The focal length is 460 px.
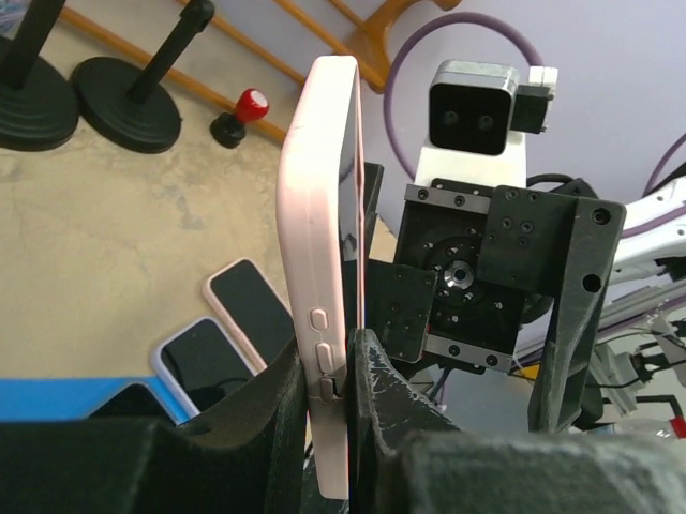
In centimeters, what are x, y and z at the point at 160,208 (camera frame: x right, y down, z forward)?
(-18.2, -4.9, 46.7)

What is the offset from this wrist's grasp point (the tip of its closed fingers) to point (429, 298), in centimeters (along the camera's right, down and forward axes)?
(4.7, -0.5, 9.3)

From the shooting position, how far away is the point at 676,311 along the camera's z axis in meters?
0.76

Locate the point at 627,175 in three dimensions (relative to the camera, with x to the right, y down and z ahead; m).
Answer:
(0.434, -0.125, 0.681)

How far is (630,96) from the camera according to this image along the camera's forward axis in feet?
2.08

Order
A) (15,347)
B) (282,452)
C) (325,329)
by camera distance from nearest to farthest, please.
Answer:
(282,452)
(325,329)
(15,347)

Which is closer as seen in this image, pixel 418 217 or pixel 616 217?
pixel 616 217

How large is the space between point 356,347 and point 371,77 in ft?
1.95

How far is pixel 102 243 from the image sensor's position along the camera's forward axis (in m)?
0.40

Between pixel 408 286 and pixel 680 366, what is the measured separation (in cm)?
77.1

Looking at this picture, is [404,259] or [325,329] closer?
[325,329]

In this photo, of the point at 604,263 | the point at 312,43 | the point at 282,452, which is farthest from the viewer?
the point at 312,43

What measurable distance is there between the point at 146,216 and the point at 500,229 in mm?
347

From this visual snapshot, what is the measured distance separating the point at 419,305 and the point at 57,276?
0.943 feet

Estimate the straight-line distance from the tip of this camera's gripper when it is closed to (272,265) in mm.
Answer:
408

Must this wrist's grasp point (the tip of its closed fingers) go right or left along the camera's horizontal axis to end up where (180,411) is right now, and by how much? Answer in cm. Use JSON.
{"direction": "left", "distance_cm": 12.9}

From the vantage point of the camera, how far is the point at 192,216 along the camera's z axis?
49.2 cm

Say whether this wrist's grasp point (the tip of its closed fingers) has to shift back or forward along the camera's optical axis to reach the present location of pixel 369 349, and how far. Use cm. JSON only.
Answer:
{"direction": "back", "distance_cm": 2.4}

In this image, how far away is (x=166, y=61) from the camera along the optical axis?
1.481ft

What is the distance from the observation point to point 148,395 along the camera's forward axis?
0.36m

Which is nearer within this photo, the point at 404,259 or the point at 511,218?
the point at 511,218

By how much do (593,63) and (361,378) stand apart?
70.0cm

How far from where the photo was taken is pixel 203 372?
40.4 cm

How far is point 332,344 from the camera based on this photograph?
0.11m

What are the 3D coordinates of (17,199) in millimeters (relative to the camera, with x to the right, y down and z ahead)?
(-255, -45, 369)

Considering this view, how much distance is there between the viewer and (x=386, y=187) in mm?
833

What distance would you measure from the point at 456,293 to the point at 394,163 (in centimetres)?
58.8
